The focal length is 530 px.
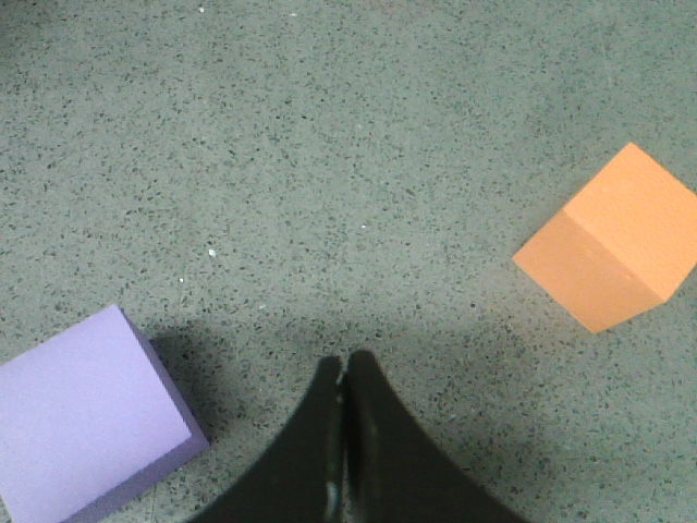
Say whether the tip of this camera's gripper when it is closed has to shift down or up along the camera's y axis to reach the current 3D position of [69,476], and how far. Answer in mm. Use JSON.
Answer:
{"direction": "down", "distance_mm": 46}

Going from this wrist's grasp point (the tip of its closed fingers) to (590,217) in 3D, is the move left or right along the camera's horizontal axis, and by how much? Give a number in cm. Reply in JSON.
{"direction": "right", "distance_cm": 11.1}

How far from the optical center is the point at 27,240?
0.899 ft

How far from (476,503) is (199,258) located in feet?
0.780

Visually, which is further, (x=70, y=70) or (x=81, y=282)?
(x=70, y=70)

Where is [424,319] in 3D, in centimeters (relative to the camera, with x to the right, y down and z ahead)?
(4.2, 3.8, 28.5)

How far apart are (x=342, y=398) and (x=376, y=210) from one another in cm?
21.9

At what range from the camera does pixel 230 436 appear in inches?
9.87

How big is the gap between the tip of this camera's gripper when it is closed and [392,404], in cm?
2.7

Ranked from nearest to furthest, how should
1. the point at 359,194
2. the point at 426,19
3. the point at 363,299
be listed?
the point at 363,299 → the point at 359,194 → the point at 426,19

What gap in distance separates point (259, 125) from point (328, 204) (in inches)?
2.53

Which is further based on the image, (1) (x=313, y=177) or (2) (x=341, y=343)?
(1) (x=313, y=177)

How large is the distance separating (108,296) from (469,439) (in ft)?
0.629

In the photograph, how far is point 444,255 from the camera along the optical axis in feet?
0.987

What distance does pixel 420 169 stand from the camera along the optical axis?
12.63 inches

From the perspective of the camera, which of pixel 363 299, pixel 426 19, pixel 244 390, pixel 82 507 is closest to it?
pixel 82 507

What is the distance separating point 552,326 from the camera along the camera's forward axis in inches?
11.53

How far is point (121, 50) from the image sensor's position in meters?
0.326

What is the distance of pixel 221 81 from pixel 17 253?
148mm

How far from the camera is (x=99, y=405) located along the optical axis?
19.3 centimetres

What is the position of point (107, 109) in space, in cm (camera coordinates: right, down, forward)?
(-13.6, -8.0, 30.9)

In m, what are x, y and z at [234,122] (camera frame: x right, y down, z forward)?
(-0.065, -0.074, 0.317)

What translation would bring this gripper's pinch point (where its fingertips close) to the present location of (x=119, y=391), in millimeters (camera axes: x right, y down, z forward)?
(-85, 20, 80)

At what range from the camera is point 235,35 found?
342 mm

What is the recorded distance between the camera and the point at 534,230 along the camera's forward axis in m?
0.315

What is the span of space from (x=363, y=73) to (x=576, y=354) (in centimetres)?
21.0

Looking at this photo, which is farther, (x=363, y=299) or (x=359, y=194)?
(x=359, y=194)
